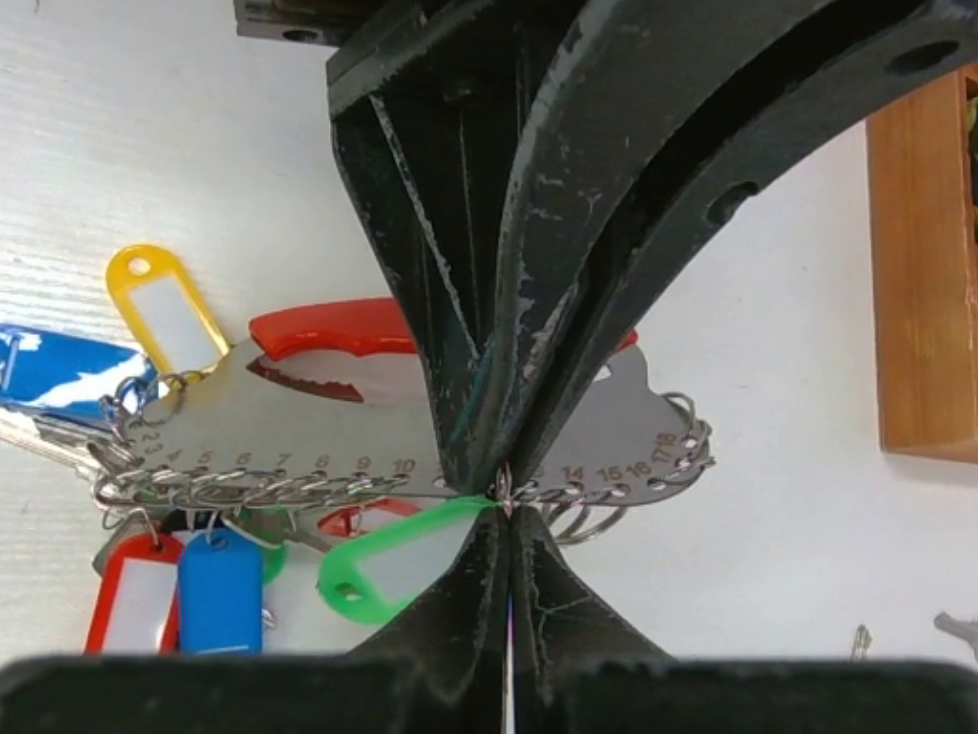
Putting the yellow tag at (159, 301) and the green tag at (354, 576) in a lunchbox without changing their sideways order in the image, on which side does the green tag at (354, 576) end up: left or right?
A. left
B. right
B.
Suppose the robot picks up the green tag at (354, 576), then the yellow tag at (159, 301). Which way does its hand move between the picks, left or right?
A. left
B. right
A.
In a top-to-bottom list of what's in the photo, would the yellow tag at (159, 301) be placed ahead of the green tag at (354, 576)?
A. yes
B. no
A.
